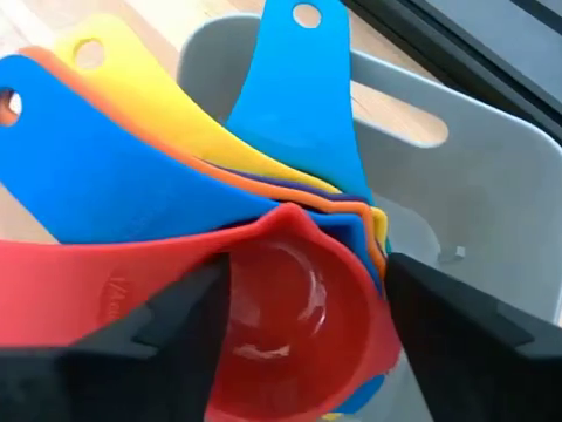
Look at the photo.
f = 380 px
Follow the gripper's pointing line: does it get within 4 centimetres of the basket at (489, 164)? Write 1 for yes and 0 for no. Answer: 0
Can you tell me how I should move the hand, sideways, vertically and forward or back, to get to the red measuring cup at (279, 307)? Round it. Spell it out. Answer: left one centimetre; down one centimetre; back zero centimetres
How far should I advance the hand so its fingertips are level with the basket at (489, 164)? Round it. Spell it out. Answer: four centimetres
